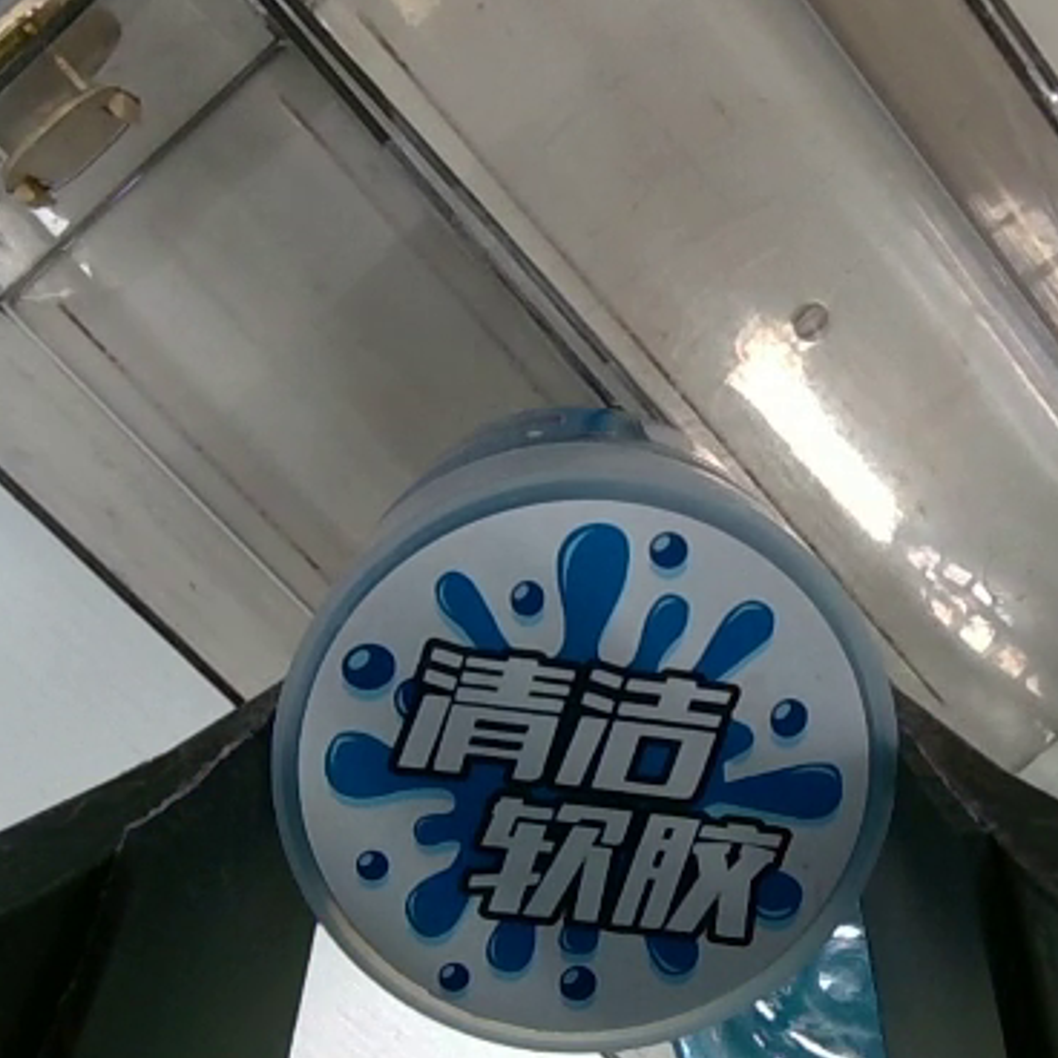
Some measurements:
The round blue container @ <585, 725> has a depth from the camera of 4 inches.
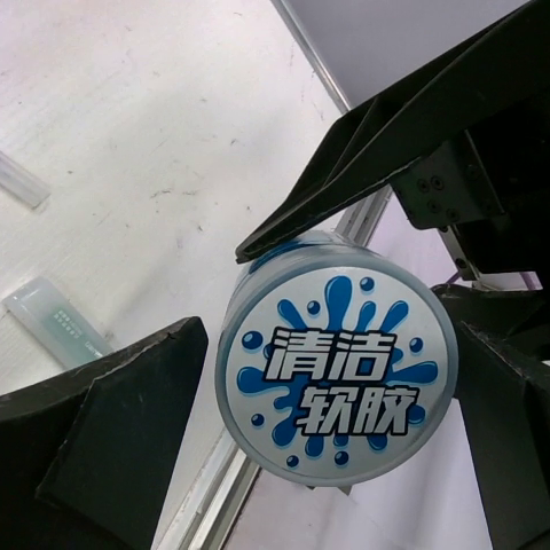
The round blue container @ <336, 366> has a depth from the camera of 5 inches.
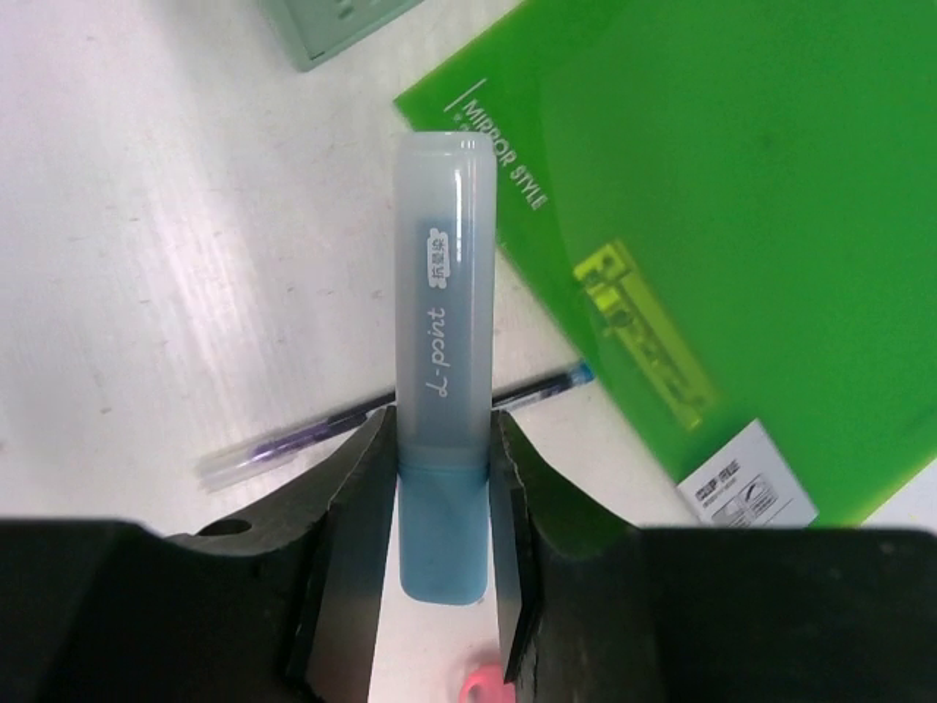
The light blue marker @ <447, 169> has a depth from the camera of 5 inches.
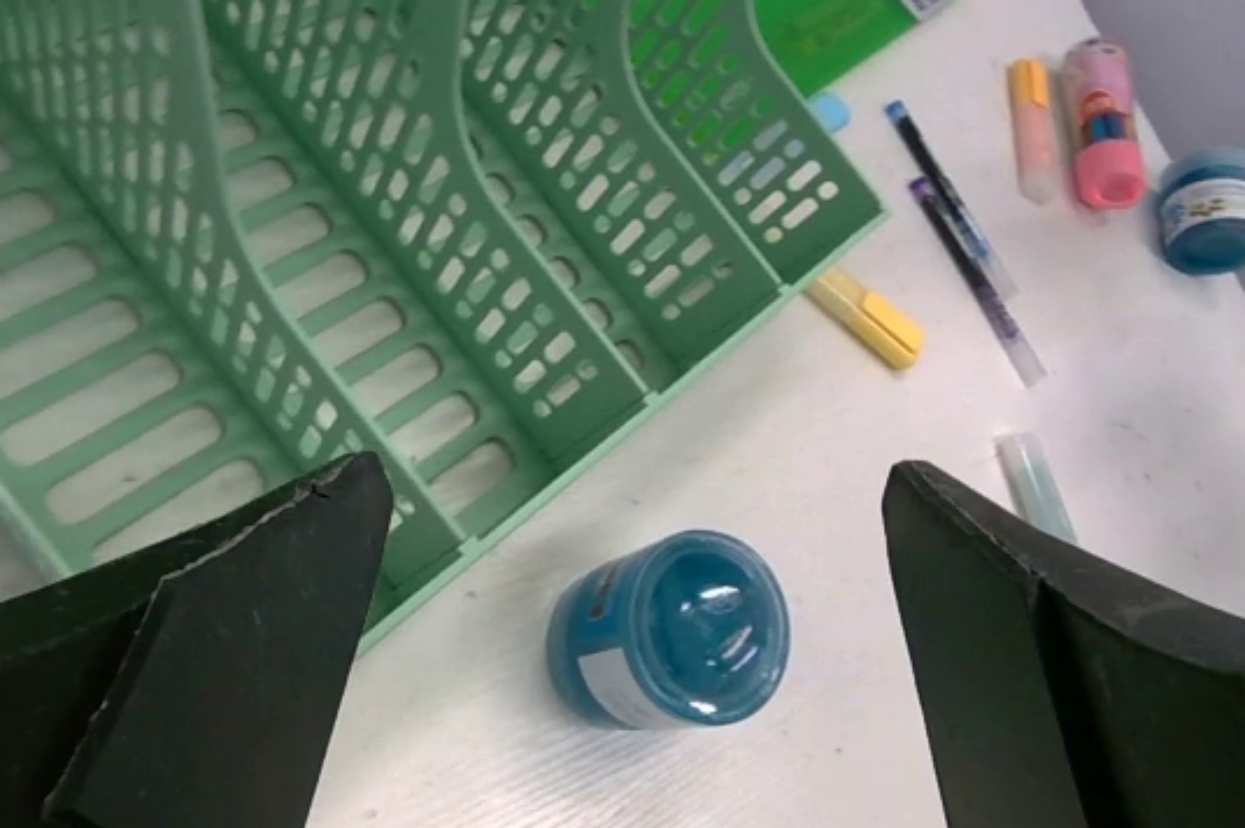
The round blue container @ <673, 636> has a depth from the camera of 12 inches.
